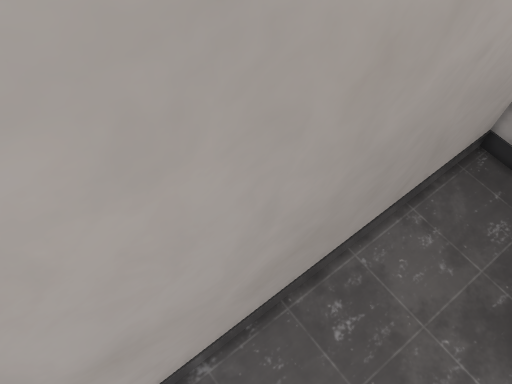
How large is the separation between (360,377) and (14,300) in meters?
1.043

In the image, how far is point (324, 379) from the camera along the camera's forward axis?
120.7 cm

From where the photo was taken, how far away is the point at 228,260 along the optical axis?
774 mm

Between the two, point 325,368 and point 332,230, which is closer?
point 332,230

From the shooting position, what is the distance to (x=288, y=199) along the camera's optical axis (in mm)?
749

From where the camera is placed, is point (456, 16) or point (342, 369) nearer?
point (456, 16)

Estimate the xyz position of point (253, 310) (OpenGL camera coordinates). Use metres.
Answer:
(-0.007, -0.342, -1.208)

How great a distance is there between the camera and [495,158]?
1.662m

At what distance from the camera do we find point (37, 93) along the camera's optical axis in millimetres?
288

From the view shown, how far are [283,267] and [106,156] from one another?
76.5cm

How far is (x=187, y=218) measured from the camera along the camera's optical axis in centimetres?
55.6

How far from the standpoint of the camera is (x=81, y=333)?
23.47 inches

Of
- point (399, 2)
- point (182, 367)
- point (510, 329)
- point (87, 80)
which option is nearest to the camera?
point (87, 80)

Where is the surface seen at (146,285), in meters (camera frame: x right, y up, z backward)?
(-0.163, -0.139, -0.622)

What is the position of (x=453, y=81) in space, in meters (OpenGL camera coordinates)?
(0.416, 0.233, -0.882)

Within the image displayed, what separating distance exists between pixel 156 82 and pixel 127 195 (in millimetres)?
137

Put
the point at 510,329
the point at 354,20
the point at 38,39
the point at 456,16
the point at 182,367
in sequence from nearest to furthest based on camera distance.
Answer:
1. the point at 38,39
2. the point at 354,20
3. the point at 456,16
4. the point at 182,367
5. the point at 510,329

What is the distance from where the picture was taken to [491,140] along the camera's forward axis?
1.636 meters

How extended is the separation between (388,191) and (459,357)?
0.543 metres

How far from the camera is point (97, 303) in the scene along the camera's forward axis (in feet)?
1.847

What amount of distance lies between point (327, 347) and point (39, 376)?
85.8cm

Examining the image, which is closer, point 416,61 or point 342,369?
point 416,61

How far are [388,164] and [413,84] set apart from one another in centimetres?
30.8
